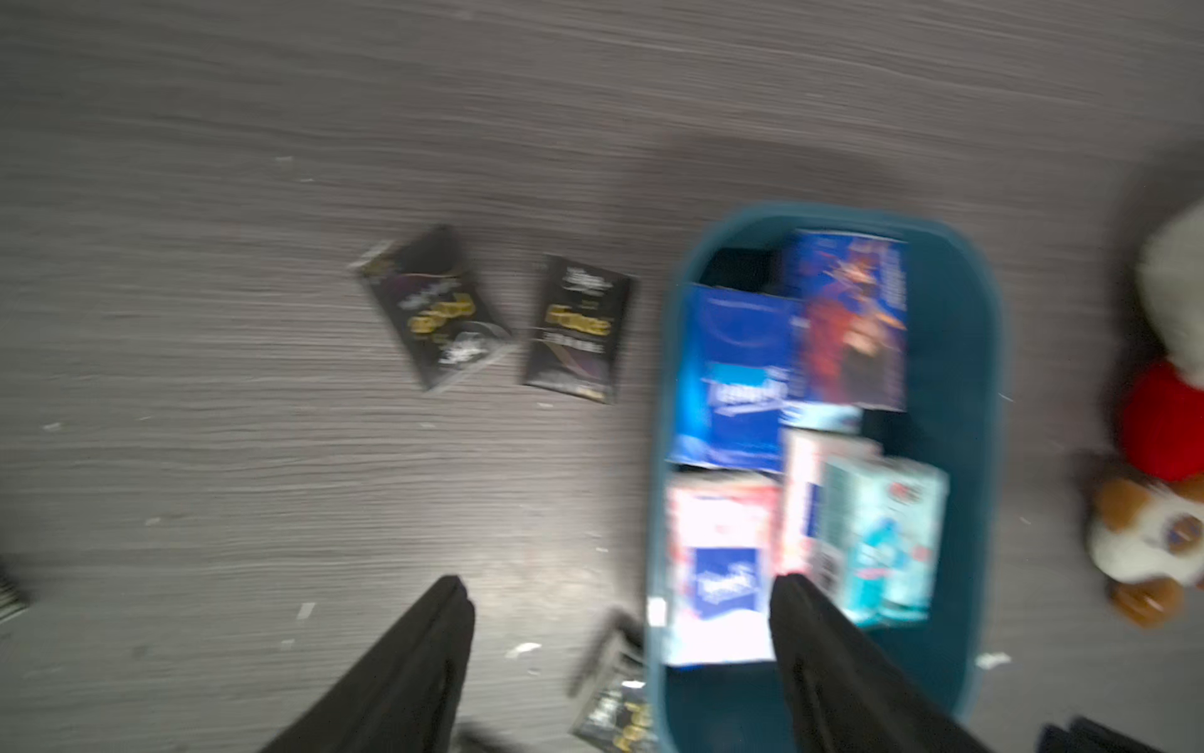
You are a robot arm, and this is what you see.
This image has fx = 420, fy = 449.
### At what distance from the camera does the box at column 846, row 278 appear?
18.8cm from the camera.

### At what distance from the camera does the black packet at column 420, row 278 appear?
19.6cm from the camera.

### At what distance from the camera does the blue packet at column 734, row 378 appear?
18.0cm from the camera.

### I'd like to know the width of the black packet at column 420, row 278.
It's about 4.4cm across.

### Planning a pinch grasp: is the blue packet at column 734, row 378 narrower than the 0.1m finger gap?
Yep

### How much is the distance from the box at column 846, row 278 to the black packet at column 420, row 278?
They're about 19.4cm apart.

